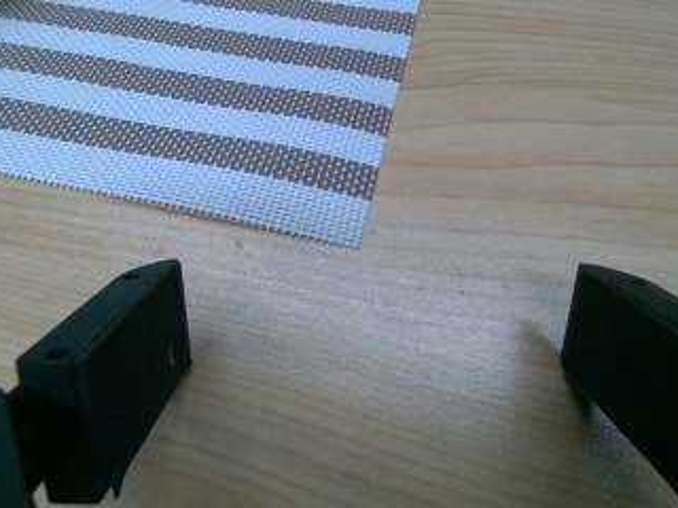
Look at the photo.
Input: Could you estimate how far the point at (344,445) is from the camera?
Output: About 9.2 cm from the camera.
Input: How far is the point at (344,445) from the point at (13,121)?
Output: About 12.9 cm.
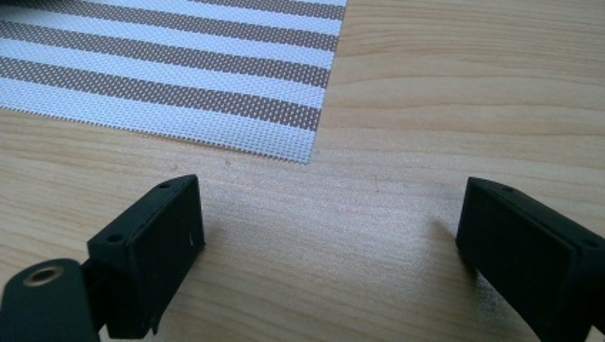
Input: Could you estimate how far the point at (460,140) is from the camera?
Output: About 11.9 cm from the camera.
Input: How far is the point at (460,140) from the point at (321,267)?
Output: About 7.2 cm.
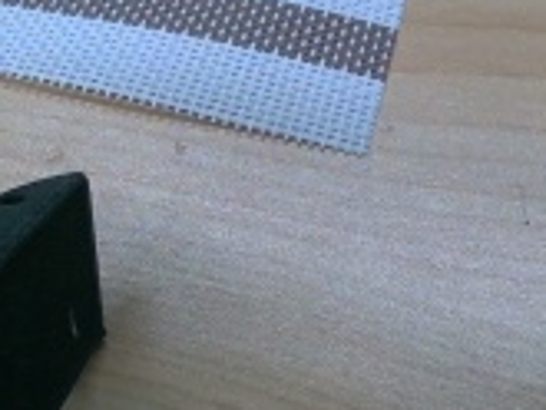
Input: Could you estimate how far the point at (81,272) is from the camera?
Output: About 8.3 cm from the camera.
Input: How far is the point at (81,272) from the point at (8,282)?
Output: About 1.5 cm.
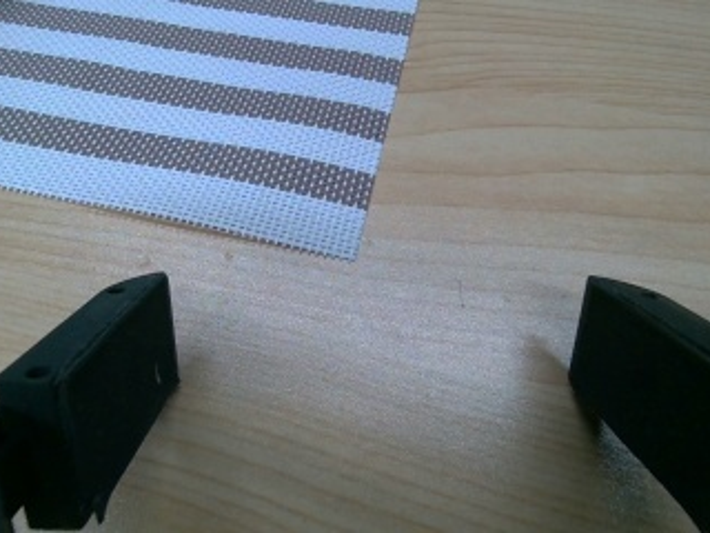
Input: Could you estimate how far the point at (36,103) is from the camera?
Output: About 13.3 cm from the camera.
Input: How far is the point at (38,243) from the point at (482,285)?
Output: About 10.5 cm.
